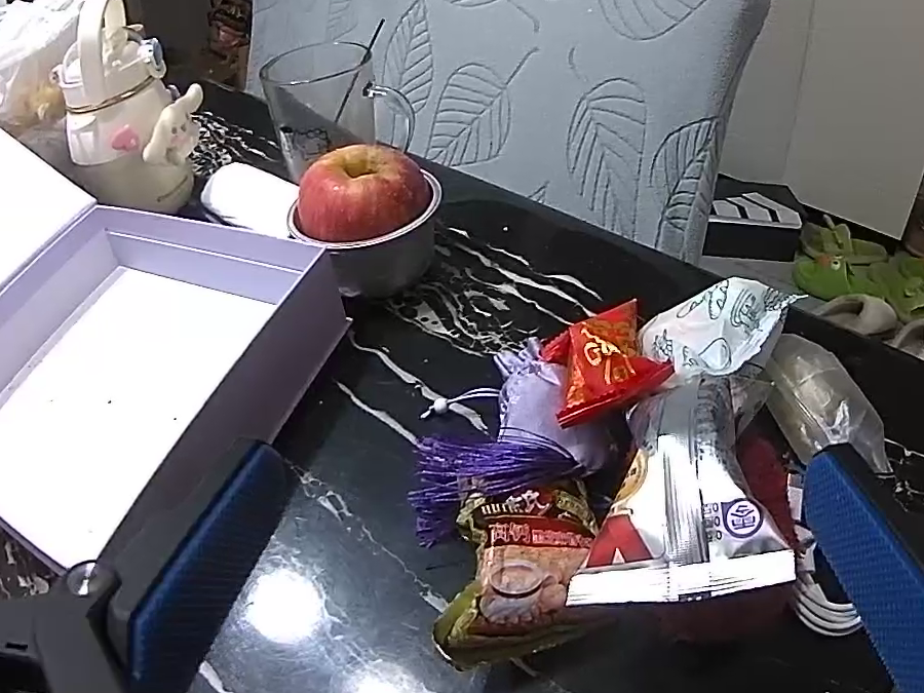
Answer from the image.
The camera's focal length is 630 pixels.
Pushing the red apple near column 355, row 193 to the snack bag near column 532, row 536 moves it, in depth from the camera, closer
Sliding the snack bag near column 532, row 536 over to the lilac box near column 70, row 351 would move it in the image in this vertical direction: up.
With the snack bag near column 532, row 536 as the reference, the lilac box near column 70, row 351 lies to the left in the picture.
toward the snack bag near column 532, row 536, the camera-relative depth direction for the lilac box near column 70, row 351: closer
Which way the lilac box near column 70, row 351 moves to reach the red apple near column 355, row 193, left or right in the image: right.
